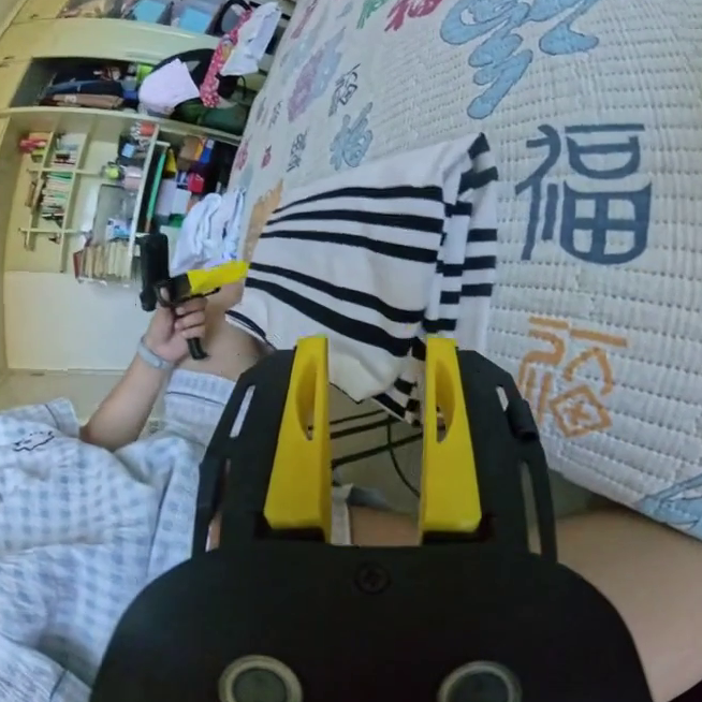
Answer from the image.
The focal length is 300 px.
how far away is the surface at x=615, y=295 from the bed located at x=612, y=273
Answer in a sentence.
From the bed located at x=612, y=273 to the surface at x=615, y=295 it is 0.5 inches.
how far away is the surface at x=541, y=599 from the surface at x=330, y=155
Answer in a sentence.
From the surface at x=330, y=155 to the surface at x=541, y=599 it is 17.3 inches.
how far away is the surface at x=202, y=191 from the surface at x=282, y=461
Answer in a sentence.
From the surface at x=282, y=461 to the surface at x=202, y=191 it is 109.7 inches.
